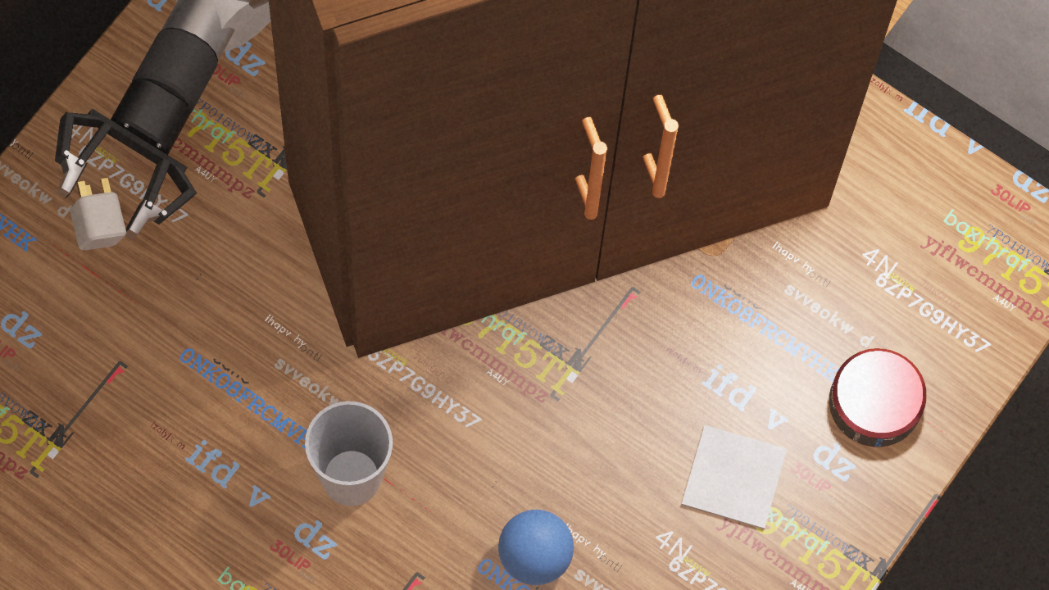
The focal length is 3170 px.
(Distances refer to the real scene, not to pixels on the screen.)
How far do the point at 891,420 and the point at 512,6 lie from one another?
2.419 ft

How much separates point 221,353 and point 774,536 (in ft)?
1.725

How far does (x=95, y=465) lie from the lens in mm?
2833

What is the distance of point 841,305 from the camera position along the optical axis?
114.38 inches

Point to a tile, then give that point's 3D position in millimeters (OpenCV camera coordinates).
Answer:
(734,477), at (189, 164, 2842)

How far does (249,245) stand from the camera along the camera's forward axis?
2.908 metres

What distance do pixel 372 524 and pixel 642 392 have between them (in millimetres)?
273

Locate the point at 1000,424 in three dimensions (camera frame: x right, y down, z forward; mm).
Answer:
(537, 146, 3573)

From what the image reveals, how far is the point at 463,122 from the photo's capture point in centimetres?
243.0

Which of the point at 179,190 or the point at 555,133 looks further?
the point at 179,190

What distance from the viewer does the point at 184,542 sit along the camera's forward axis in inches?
110.71

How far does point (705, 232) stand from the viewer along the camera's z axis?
2.879 metres

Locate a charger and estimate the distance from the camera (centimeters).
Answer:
(97,217), 278.1 centimeters

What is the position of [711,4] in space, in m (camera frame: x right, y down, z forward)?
(0.141, -0.219, 2.382)

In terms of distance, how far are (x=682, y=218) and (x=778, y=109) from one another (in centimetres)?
20.8

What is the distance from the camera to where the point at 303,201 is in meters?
2.832

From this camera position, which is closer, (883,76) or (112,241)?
(112,241)

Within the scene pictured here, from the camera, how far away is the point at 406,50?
2265mm

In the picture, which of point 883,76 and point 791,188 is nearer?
point 791,188
